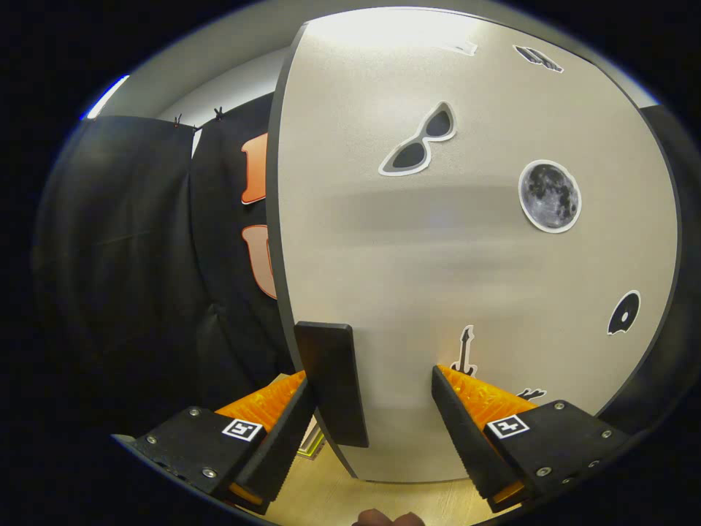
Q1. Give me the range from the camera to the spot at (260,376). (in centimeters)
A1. 89 cm.

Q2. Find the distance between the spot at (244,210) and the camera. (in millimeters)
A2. 772 mm.

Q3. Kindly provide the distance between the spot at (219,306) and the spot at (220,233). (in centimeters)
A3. 33 cm.

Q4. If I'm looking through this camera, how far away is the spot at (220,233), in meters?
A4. 0.82 m.

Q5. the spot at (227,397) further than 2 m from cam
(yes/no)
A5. No.

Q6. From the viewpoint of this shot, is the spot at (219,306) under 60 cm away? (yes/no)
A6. No.

